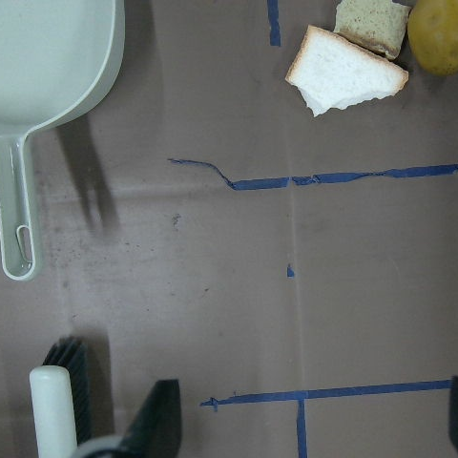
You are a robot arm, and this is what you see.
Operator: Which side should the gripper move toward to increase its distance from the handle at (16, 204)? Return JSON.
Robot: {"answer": "right"}
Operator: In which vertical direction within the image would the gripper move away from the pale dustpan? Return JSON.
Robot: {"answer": "down"}
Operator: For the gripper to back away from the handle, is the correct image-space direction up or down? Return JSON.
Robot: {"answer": "down"}
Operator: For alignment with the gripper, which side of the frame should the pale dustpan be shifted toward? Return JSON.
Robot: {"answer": "right"}
